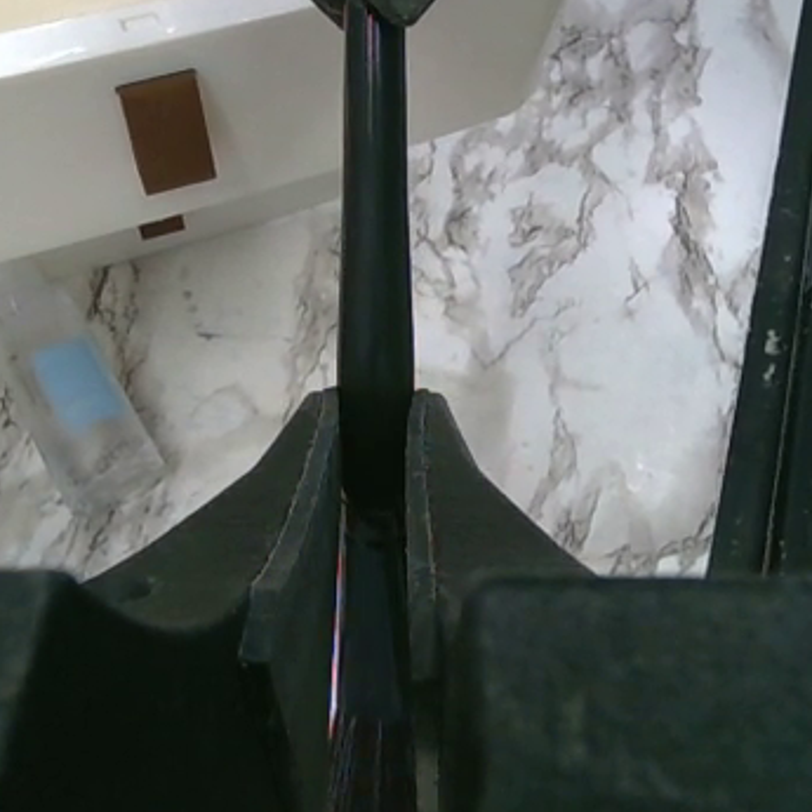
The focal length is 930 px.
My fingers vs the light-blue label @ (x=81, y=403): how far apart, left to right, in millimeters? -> Should be 129 mm to the left.
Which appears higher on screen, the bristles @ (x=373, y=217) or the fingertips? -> In the frame, the bristles @ (x=373, y=217) appears higher than the fingertips.
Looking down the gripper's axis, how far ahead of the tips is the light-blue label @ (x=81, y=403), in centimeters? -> 12.4 cm forward.
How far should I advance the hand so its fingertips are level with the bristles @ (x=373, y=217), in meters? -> 0.015 m forward.
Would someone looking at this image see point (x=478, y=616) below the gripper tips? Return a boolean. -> True.
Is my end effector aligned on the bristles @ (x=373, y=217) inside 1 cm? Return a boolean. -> false
